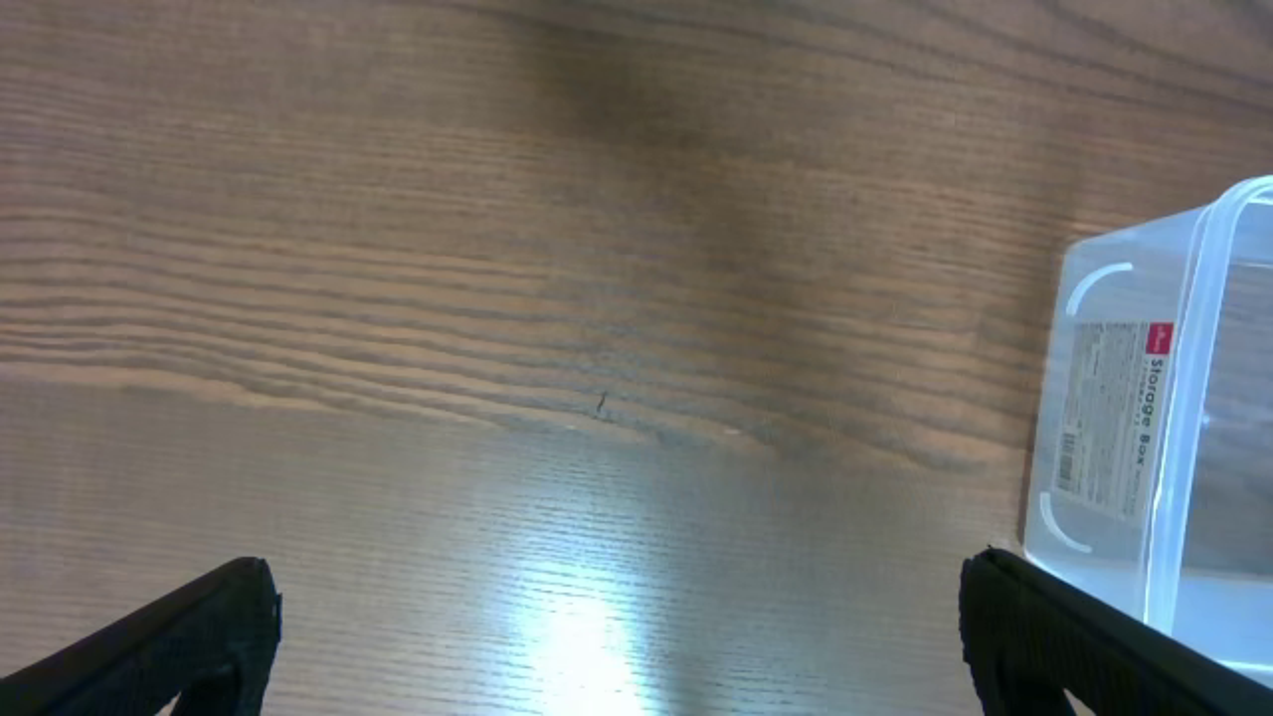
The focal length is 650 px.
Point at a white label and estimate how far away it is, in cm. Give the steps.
Pixel: (1120, 358)
Opposite edges: (1099, 510), (1128, 323)
Size in pixels = sqrt((1128 - 1099)**2 + (510 - 323)**2) = 189 px
True size ~ 7.6 cm
Depth = focal length * true size / size in pixels = 650 * 7.6 / 189 = 26.1 cm
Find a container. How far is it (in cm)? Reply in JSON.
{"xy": [1150, 470], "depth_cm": 22.7}
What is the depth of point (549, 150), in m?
0.312
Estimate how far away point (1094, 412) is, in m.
0.269
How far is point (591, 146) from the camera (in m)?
0.312
